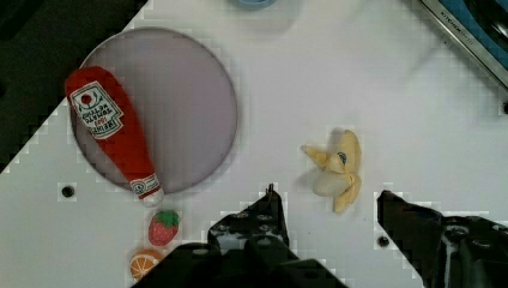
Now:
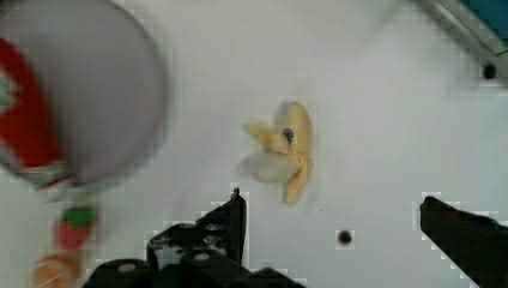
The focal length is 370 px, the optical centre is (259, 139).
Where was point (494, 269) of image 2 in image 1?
on the gripper
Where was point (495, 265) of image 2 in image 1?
on the gripper
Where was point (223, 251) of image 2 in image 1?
on the gripper
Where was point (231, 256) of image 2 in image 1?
on the gripper
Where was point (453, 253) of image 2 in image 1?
on the gripper
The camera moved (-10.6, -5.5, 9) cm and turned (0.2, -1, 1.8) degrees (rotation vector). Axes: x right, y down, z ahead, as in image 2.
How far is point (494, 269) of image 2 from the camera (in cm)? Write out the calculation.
In image 1: it moves with the camera, so can't triangulate
Depth by eye ≈ 12.0 cm
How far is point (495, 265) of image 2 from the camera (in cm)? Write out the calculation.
In image 1: it moves with the camera, so can't triangulate
Depth by eye ≈ 11.9 cm
